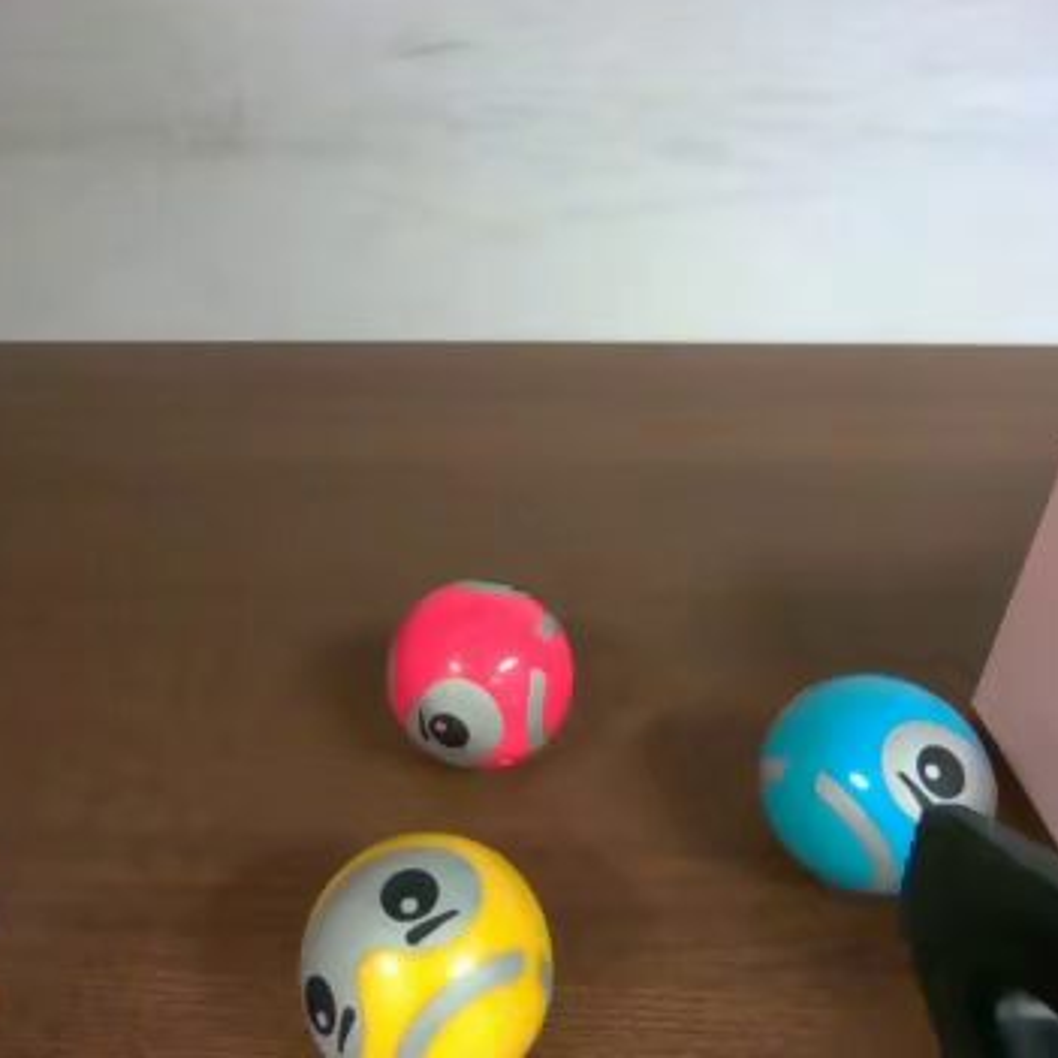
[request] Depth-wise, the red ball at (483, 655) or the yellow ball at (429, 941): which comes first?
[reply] yellow ball
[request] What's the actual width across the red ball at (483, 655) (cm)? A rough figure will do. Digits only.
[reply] 6
